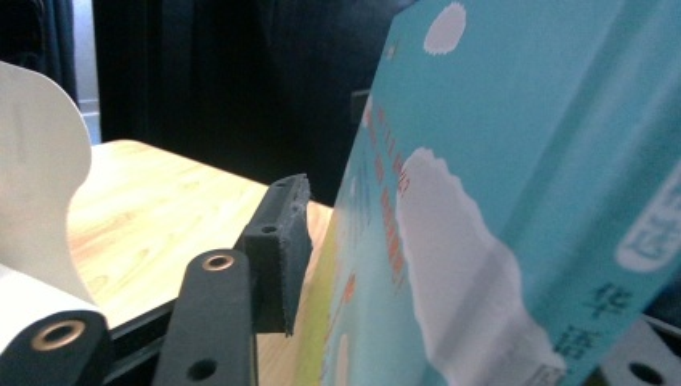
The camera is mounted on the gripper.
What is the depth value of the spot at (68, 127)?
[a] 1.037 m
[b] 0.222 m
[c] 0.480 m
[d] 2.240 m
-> b
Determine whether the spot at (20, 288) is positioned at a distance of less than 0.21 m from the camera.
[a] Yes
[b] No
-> b
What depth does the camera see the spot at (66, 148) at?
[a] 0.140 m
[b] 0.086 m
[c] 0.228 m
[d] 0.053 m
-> c
